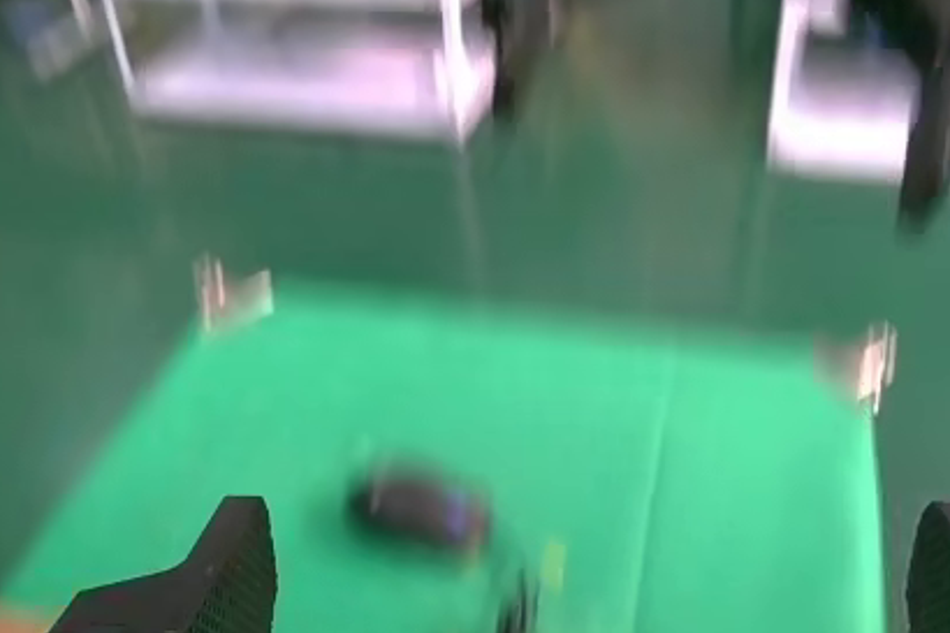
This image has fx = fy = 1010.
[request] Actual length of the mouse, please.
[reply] 0.092 m
